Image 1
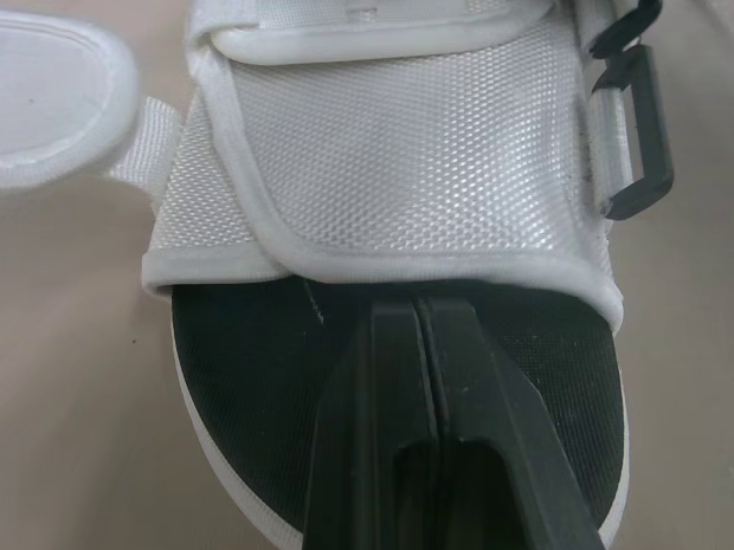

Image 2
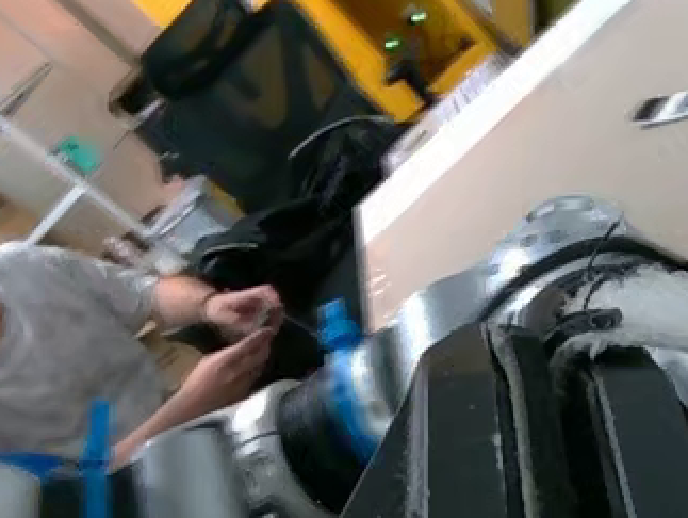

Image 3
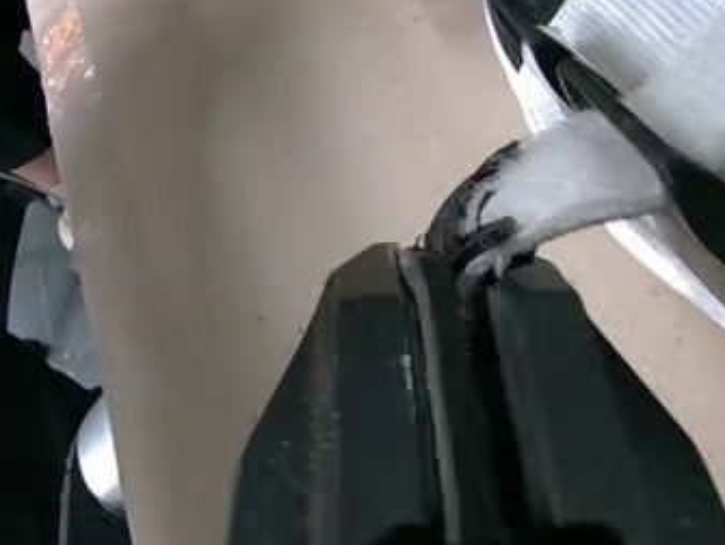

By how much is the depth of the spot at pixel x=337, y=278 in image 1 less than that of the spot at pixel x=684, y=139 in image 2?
34.0 cm.
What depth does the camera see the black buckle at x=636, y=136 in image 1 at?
Approx. 10.2 cm.
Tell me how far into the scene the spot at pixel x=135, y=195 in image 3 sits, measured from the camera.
Approx. 27.1 cm.
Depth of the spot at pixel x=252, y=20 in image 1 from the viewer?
Approx. 11.4 cm.
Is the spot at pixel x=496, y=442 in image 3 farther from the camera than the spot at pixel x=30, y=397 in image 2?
No.
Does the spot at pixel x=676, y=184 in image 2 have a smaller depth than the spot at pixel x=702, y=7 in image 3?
No.
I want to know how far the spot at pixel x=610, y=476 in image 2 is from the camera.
Approx. 6.1 cm.
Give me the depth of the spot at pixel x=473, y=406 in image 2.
Approx. 6.9 cm.
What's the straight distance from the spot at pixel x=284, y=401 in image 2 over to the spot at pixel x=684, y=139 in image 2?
Approx. 26.3 cm.
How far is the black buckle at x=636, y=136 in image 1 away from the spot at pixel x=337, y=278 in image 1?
Approx. 7.3 cm.
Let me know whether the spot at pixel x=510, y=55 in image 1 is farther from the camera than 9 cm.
Yes.
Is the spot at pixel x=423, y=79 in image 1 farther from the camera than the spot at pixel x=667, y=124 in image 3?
Yes.
